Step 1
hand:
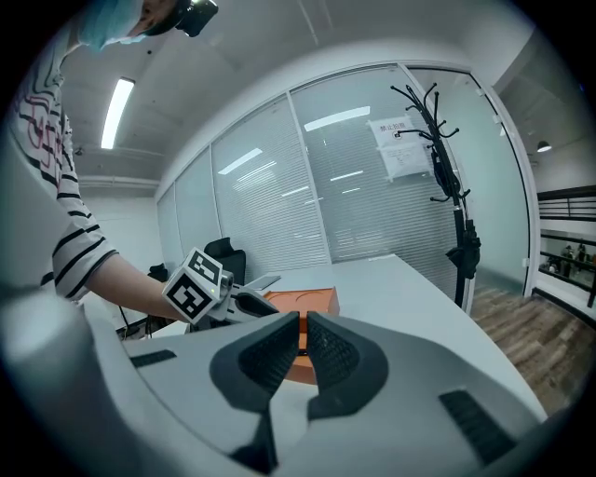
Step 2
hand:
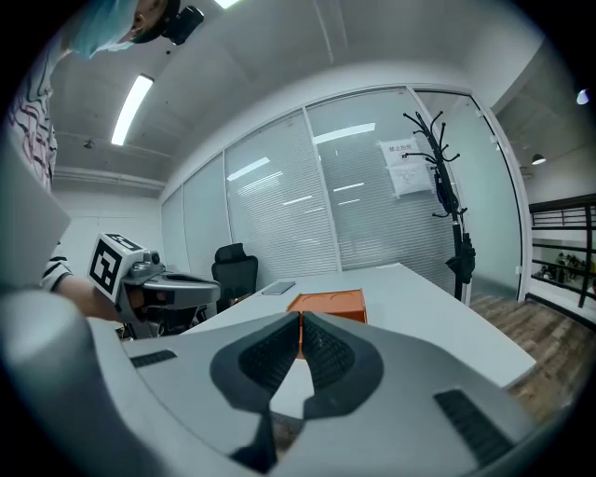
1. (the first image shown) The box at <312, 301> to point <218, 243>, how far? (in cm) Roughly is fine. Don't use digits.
one hundred twenty-one centimetres
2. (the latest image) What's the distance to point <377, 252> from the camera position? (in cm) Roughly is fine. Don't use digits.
one hundred one centimetres
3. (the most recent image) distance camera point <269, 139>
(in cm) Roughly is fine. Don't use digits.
one hundred twenty-nine centimetres
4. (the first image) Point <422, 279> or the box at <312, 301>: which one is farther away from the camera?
point <422, 279>
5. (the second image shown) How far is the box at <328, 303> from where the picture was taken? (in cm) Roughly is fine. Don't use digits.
forty-four centimetres
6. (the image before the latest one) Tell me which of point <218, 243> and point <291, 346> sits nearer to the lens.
point <291, 346>
